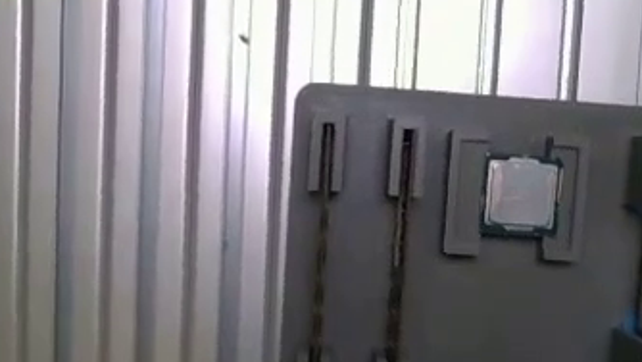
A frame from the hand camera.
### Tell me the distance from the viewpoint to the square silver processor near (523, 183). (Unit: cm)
35.0cm

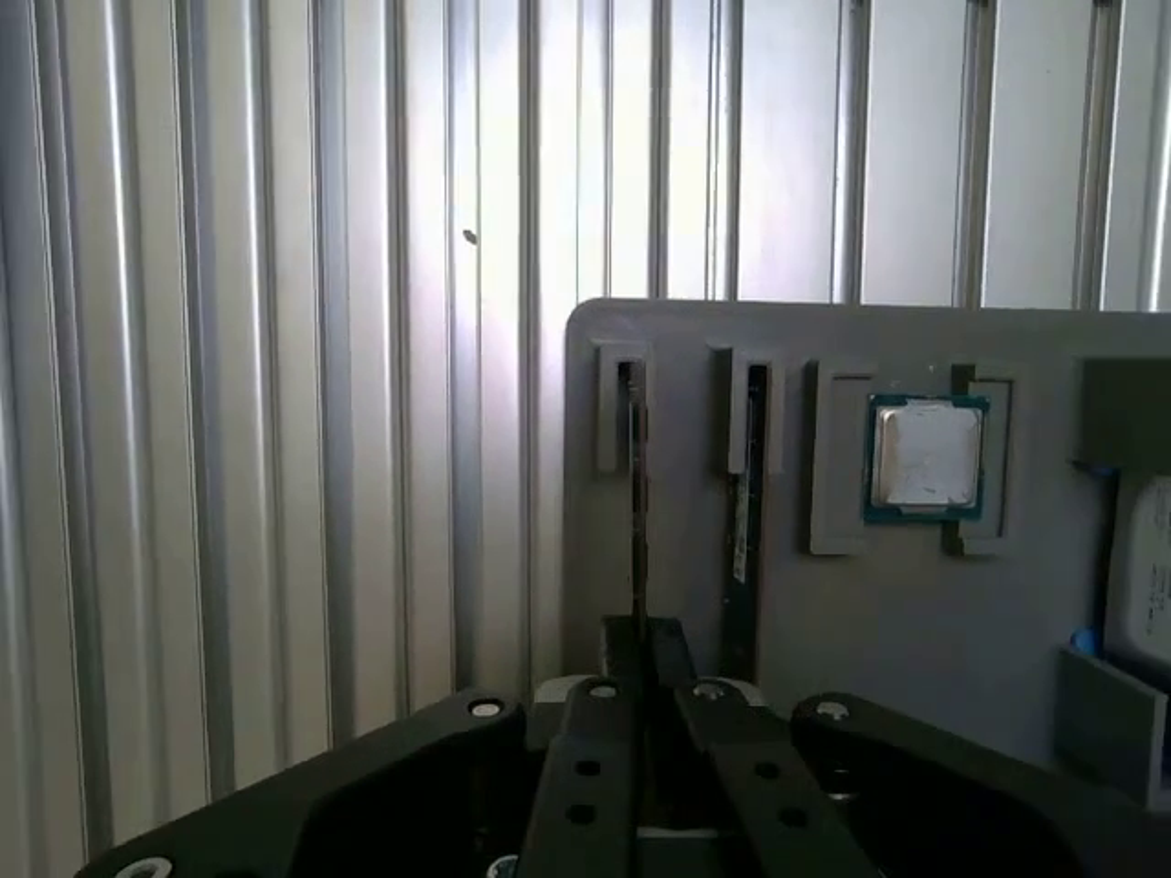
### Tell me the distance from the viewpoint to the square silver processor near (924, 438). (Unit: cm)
21.0cm

